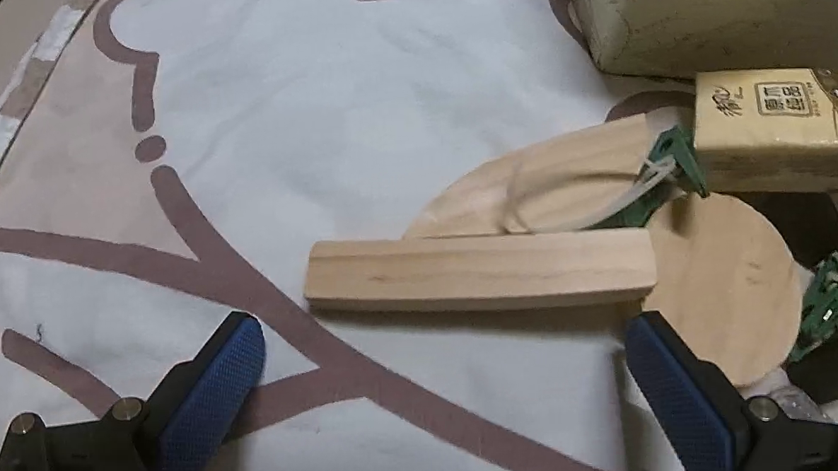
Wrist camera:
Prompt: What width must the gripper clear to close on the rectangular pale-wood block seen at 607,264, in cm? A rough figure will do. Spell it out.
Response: two centimetres

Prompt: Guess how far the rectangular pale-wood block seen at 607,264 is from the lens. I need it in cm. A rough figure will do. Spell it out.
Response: eleven centimetres

